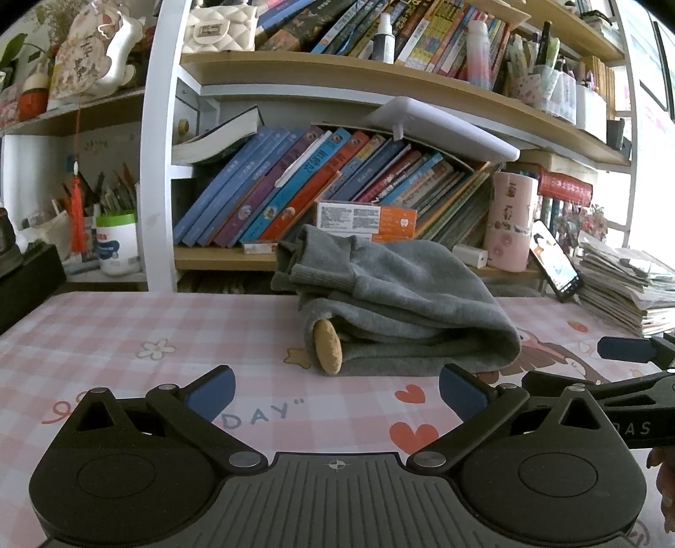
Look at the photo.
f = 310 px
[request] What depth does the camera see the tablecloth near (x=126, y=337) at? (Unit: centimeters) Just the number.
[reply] 26.8
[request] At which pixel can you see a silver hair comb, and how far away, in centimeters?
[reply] not in frame
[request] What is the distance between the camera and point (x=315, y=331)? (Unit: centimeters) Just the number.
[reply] 23.9
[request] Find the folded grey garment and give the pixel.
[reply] (x=400, y=303)
